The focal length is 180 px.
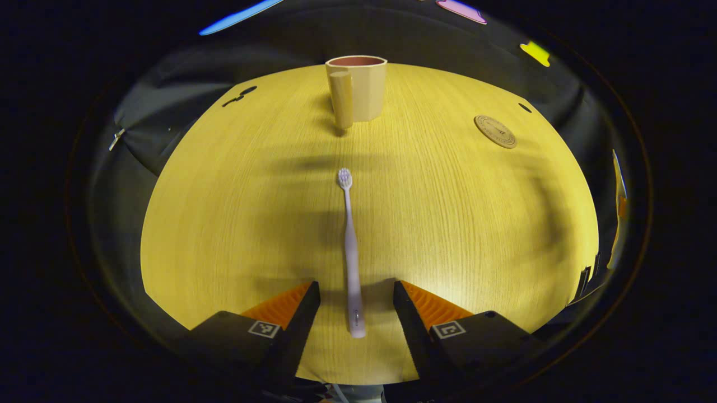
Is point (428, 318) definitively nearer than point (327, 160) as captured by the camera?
Yes

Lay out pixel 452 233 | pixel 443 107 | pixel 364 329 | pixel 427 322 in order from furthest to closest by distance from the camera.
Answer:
1. pixel 443 107
2. pixel 452 233
3. pixel 364 329
4. pixel 427 322

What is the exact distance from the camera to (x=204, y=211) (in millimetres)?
172

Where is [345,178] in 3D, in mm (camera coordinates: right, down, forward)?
(-12, -32, 181)

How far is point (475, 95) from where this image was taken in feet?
0.941

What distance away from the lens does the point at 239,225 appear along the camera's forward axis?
0.540ft

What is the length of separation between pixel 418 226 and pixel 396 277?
0.057 m

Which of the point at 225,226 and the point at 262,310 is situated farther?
the point at 225,226

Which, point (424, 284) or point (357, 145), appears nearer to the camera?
point (424, 284)

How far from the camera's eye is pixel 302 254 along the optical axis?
152mm

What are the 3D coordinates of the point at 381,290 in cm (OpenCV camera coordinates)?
(2.1, 8.1, 13.7)

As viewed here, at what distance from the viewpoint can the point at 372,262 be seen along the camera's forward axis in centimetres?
14.8

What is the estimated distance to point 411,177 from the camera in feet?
0.603

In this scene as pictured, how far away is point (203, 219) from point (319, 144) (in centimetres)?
18.9

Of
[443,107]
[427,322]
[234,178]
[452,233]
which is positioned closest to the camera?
[427,322]

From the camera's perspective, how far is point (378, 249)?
153 mm

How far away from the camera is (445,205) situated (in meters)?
0.169

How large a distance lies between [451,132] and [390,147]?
108 mm

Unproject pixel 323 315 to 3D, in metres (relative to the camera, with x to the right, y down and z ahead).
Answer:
(-0.030, 0.109, 0.128)

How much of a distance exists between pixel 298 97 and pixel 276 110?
5.6 centimetres

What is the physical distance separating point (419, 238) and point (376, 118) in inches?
7.57

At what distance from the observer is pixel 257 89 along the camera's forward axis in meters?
0.309

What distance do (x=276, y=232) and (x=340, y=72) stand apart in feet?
0.615
